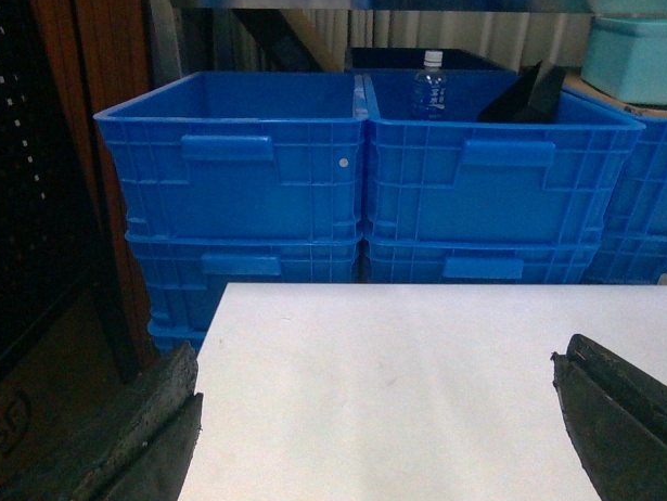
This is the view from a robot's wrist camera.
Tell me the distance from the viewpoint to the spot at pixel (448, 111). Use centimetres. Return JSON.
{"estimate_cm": 86.8}
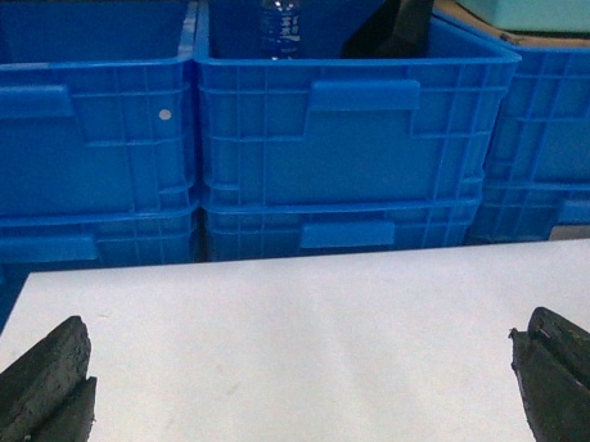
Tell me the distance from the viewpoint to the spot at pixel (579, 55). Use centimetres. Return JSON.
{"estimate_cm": 55.4}
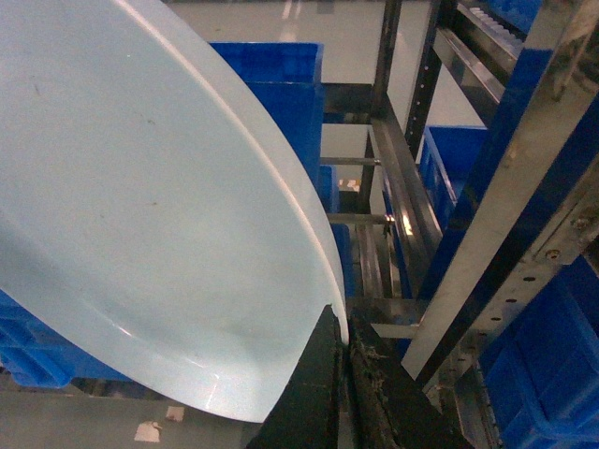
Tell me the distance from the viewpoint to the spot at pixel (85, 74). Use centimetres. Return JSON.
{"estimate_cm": 8.4}
